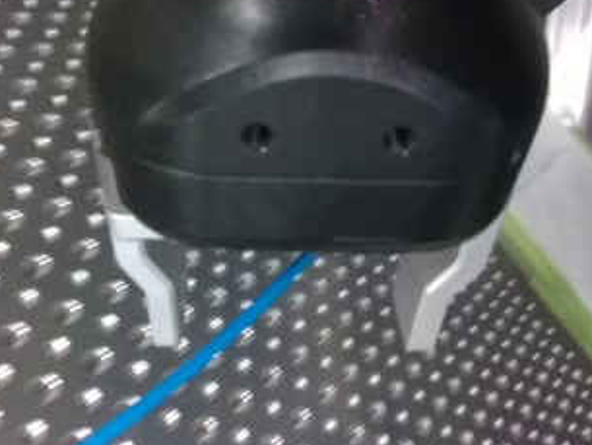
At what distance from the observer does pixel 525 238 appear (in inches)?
16.62

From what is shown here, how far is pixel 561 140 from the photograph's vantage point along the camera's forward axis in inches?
21.63

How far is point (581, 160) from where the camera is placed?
0.552 m

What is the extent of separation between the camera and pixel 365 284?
0.306 metres
